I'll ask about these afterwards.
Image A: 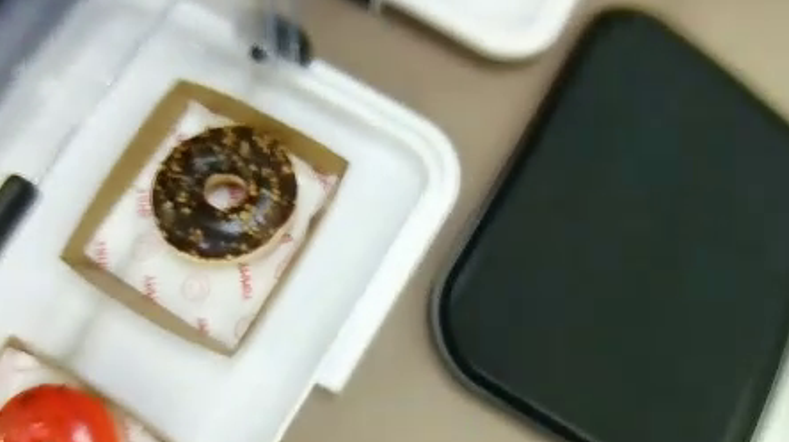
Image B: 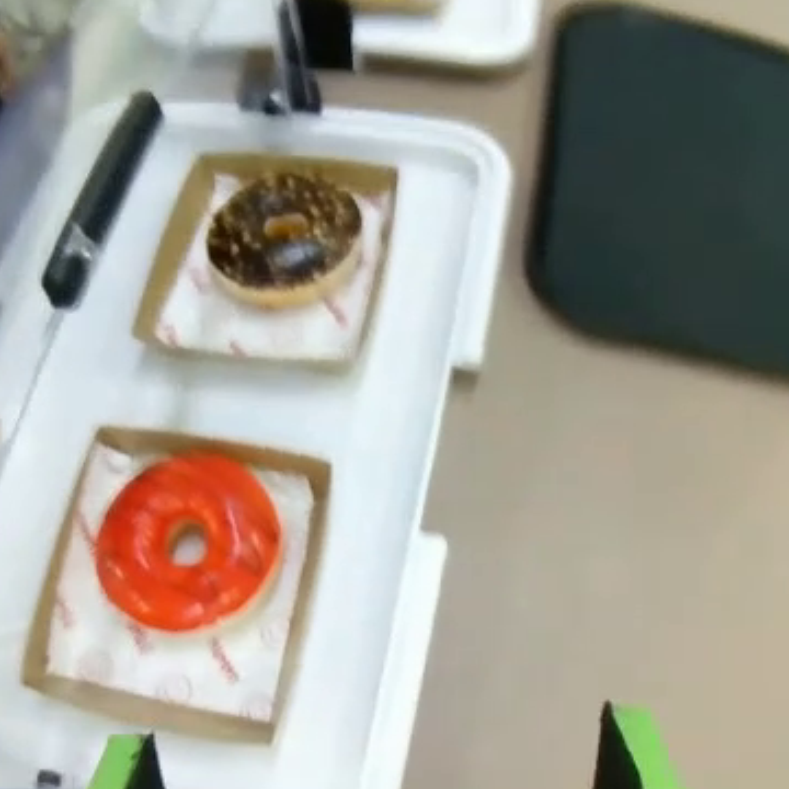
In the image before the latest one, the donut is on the left.
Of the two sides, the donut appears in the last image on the left.
